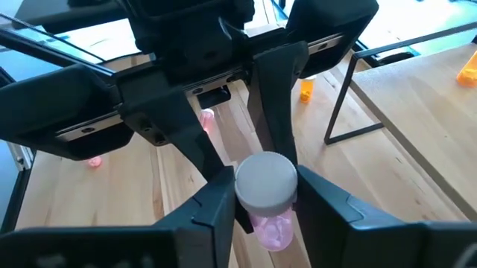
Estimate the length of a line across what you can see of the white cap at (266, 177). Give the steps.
True size ≈ 2.5 cm
Edges: (266, 152), (266, 217)
Size in pixels = 217 - 152 = 65 px
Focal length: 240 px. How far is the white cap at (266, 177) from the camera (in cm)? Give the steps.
Distance from the camera = focal length * true size / size in pixels = 240 * 2.5 / 65 = 9.2 cm
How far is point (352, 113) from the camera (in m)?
0.466
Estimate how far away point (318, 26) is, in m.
0.127
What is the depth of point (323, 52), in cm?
14.0
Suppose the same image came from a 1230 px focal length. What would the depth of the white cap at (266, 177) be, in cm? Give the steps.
Distance from the camera = focal length * true size / size in pixels = 1230 * 2.5 / 65 = 47.3 cm
